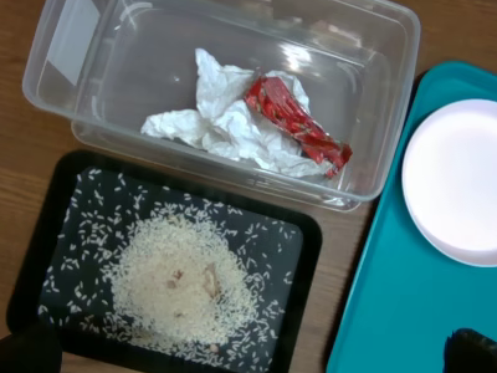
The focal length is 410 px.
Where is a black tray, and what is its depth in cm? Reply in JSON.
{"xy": [83, 343], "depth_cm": 40.7}
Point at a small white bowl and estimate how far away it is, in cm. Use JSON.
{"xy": [481, 168], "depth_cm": 46.5}
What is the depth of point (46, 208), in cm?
41.0
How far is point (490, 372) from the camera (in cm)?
7.9
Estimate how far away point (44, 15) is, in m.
0.33
